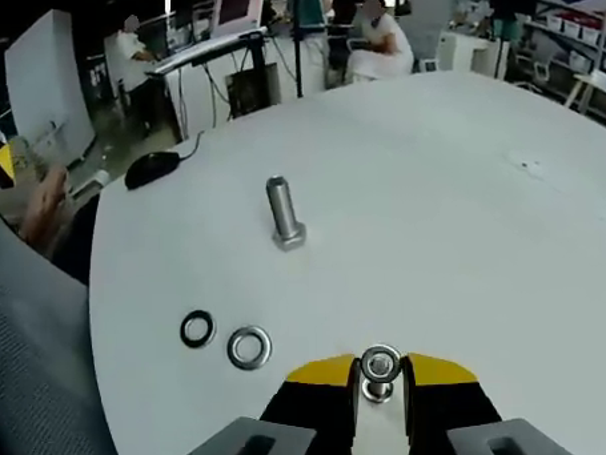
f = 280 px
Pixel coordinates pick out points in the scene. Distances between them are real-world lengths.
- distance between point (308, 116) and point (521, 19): 545.6cm
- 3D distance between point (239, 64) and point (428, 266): 206.9cm
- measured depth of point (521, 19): 277.2cm
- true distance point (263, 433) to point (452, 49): 350.7cm
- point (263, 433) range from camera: 5.6cm
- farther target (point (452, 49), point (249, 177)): Point (452, 49)
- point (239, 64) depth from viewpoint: 178.5cm
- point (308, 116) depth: 50.8cm
